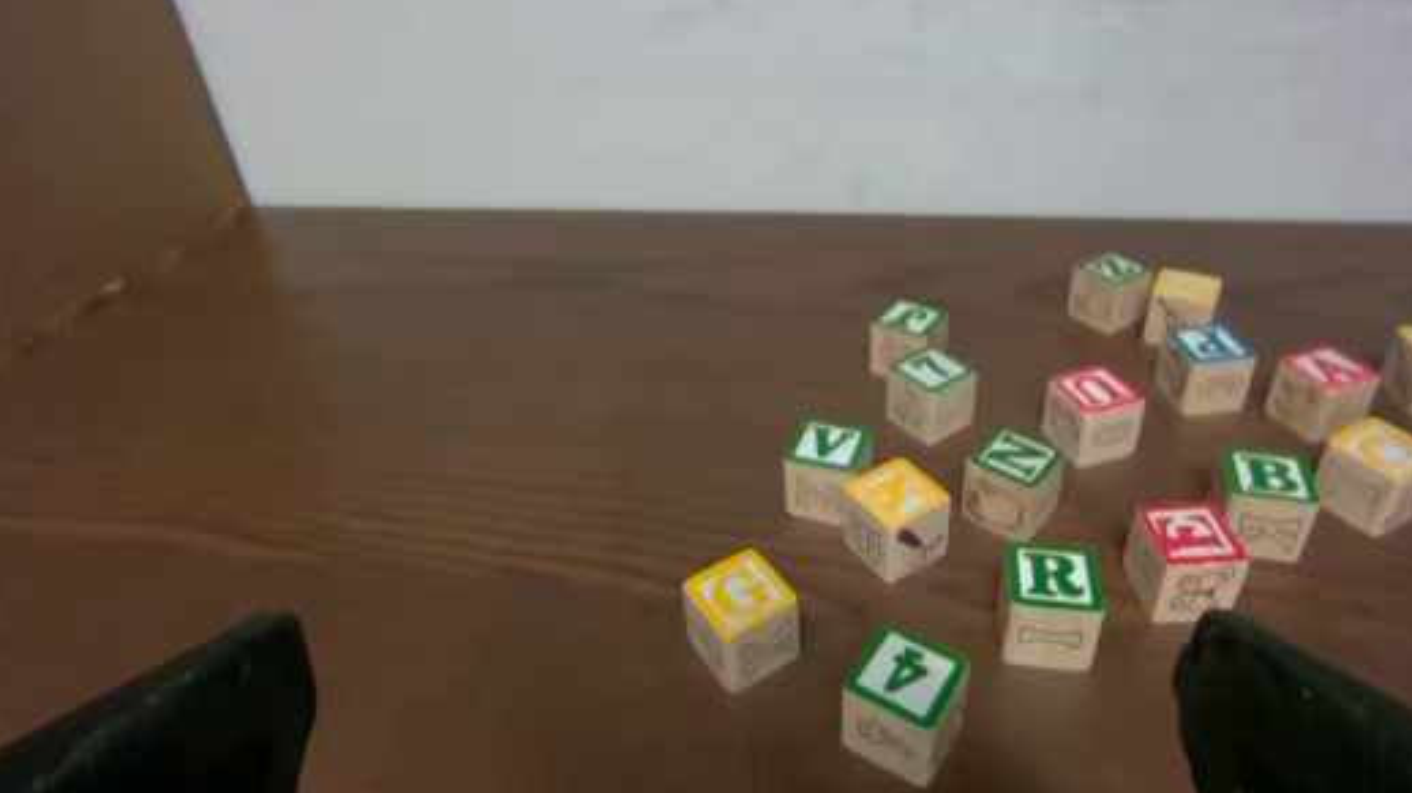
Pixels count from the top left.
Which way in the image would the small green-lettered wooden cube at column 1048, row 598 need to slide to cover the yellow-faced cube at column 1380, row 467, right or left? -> Right
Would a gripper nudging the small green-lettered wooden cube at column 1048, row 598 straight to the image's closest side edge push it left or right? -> Right
